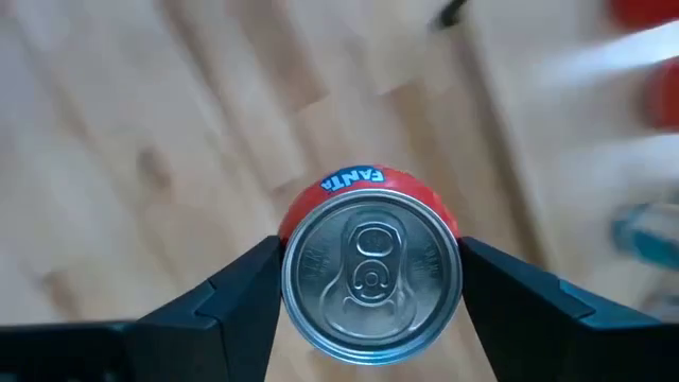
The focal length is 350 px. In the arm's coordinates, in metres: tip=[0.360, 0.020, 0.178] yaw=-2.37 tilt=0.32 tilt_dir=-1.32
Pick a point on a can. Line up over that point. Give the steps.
Can: pixel (368, 232)
Going straight down, the gripper lands at: (379, 250)
Offset right in the picture ≈ -0.006 m
Offset up in the picture ≈ 0.008 m
Picture right, in the arm's axes = (cos(yaw), sin(yaw)) = (cos(-2.37), sin(-2.37)) = (-0.717, -0.697)
Picture up, in the arm's axes = (-sin(yaw), cos(yaw)) = (0.697, -0.717)
Move = offset right × picture right + offset up × picture up = -0.006 × (-0.717, -0.697) + 0.008 × (0.697, -0.717) = (0.010, -0.002) m
Target = tip + move = (0.360, 0.020) + (0.010, -0.002) = (0.370, 0.018) m
Length of the move = √(0.010² + (-0.002)²) = 0.010 m
Lined up before moving (within 0.02 m)? 0.010 < 0.02, so yes
